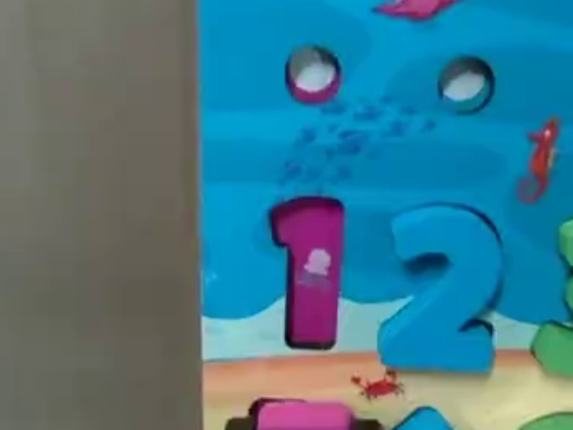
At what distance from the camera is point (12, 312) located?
0.544ft

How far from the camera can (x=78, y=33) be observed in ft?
0.478

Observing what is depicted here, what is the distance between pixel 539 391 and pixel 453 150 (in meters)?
0.066

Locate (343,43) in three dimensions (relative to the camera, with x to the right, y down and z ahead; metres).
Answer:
(0.012, -0.035, 0.133)

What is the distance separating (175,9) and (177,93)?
1.8 centimetres

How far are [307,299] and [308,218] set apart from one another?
0.020 meters

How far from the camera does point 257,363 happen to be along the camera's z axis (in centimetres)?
15.6

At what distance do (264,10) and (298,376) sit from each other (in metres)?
0.085

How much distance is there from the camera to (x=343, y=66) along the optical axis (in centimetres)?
13.5

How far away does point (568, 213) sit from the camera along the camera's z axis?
0.140 meters

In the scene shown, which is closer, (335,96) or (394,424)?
(335,96)

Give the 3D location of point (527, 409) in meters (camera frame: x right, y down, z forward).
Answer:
(0.061, 0.049, 0.154)

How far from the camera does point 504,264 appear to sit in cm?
14.4

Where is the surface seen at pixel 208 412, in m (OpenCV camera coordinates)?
(-0.019, 0.050, 0.160)

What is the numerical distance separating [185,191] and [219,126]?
0.070 feet

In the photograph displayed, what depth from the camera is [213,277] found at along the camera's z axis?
15.1cm

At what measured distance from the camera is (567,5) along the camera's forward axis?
0.420ft

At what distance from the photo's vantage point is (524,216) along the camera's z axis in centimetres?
14.1

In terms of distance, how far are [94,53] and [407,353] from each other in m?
0.098

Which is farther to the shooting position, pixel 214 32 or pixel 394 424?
pixel 394 424

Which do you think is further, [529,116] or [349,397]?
[349,397]
